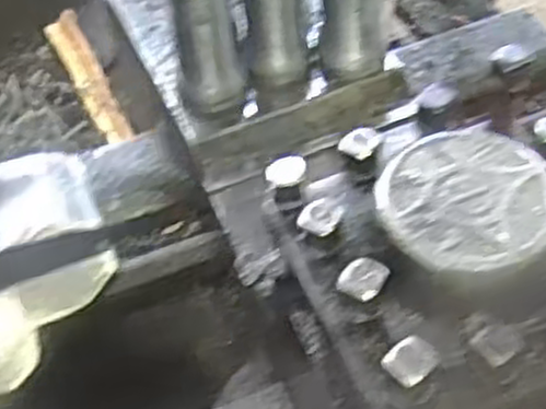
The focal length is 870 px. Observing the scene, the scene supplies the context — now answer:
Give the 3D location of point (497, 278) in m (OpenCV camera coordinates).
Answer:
(0.096, 0.031, 0.377)

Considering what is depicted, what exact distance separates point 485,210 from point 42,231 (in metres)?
0.236

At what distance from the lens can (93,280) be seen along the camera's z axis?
1.588 feet

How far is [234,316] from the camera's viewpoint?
0.727 meters

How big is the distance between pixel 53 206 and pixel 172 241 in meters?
0.220

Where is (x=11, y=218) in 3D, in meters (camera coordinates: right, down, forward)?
(-0.143, 0.007, 0.473)

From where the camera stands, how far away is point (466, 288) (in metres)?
0.380

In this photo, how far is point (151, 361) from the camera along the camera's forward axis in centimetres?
71.7

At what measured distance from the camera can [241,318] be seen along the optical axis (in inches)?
28.51

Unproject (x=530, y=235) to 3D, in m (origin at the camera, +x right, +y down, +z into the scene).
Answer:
(0.112, 0.013, 0.381)

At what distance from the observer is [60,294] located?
48.1 centimetres

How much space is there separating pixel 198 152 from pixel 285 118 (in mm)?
74

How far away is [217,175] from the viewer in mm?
654

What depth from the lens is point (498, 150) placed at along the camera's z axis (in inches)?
16.33

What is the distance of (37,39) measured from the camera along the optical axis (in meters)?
2.010

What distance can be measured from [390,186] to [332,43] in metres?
0.293
